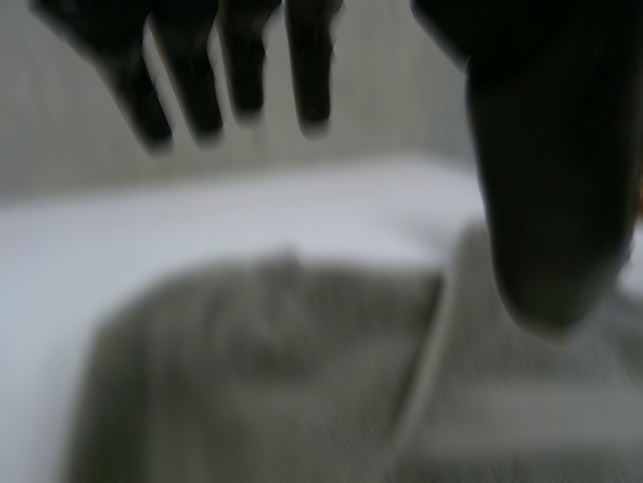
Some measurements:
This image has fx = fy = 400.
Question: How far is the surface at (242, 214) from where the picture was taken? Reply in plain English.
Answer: The surface at (242, 214) lies at roughly 57.7cm from the camera.

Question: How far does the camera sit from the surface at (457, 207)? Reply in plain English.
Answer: The surface at (457, 207) lies at roughly 64.1cm from the camera.

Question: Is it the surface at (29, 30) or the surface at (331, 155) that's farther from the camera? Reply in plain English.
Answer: Of the surface at (29, 30) and the surface at (331, 155), the camera is farther from the surface at (331, 155).

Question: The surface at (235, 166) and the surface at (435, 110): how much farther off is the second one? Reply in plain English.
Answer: The surface at (435, 110) is farther from the camera than the surface at (235, 166) by 22.3cm.

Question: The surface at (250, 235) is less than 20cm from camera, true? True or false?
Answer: False

